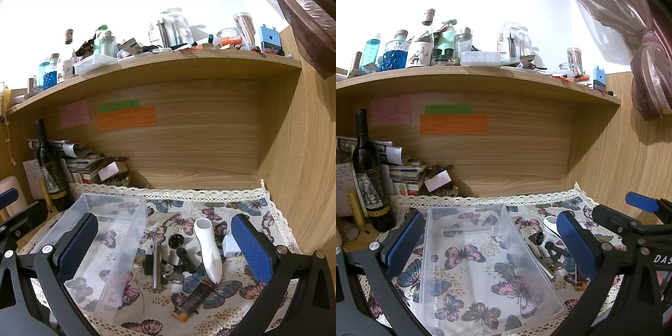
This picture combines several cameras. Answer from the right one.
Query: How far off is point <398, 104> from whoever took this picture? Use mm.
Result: It's 369 mm away.
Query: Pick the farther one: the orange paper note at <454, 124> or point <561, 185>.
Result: Farther: point <561, 185>
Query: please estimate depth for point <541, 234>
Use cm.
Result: Roughly 33.4 cm.
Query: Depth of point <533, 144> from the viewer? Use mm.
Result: About 529 mm.
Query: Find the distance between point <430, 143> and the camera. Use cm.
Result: 43.8 cm, roughly.
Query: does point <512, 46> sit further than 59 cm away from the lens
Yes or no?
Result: no
